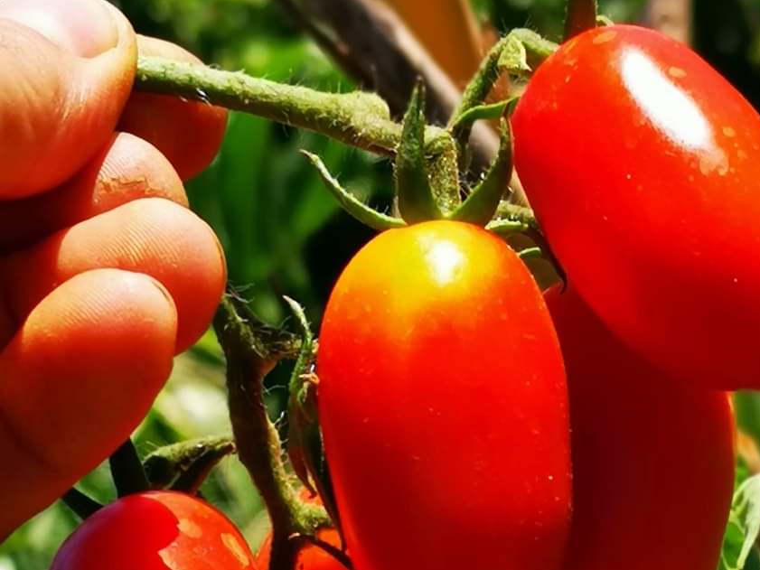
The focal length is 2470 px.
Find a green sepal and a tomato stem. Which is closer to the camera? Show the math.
Green sepal: pixel (414, 164), depth ≈ 33.3 cm
Tomato stem: pixel (286, 519), depth ≈ 37.0 cm
Compare the depths: 33.3 < 37.0
Closer to the camera: green sepal
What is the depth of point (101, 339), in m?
0.334
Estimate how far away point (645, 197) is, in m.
0.325
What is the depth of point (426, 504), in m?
0.322
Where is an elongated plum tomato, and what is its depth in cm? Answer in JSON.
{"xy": [446, 436], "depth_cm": 32.2}
